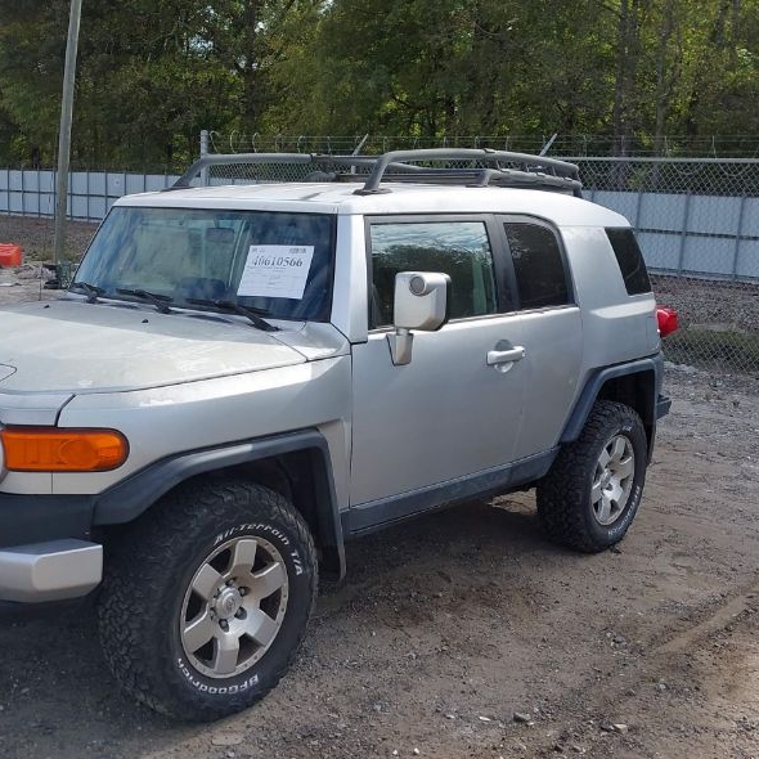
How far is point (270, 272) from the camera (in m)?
4.29
